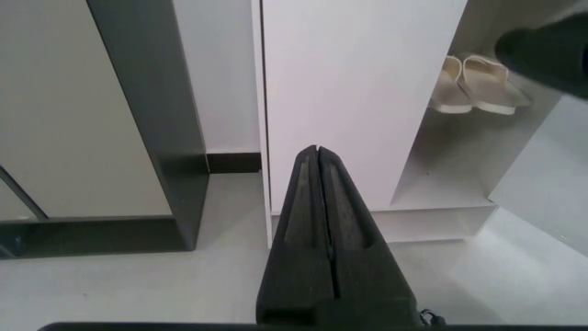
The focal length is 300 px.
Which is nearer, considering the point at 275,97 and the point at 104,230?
the point at 275,97

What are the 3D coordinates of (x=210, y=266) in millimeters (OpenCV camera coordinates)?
(-158, 193, 611)

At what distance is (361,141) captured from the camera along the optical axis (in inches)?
17.29

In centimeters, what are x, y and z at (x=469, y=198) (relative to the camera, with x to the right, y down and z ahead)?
(34.7, 5.5, 58.2)

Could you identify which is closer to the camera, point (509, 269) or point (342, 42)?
point (342, 42)

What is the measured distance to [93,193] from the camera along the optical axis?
48.9 centimetres

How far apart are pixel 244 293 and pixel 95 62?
443 millimetres

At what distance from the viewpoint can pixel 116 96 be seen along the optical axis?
369 mm

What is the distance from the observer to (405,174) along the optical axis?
2.032ft

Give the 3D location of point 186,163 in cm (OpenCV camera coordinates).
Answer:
(-19.8, -1.2, 58.3)

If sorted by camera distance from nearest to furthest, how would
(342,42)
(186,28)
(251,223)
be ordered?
1. (342,42)
2. (186,28)
3. (251,223)

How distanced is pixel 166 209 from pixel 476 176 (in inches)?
23.53

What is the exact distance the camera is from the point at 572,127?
1.383ft

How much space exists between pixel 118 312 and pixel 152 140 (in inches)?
13.25

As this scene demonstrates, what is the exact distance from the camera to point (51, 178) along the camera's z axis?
46.4 cm

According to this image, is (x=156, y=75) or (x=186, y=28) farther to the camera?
(x=186, y=28)

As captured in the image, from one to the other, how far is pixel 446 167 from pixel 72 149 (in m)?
0.662

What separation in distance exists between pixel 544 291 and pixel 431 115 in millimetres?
421

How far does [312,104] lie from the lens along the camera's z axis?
1.279 ft

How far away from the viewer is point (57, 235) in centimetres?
58.6

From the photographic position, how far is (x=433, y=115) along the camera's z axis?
71.2 centimetres

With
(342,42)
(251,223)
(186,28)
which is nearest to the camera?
(342,42)

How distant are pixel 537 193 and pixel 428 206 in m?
0.167
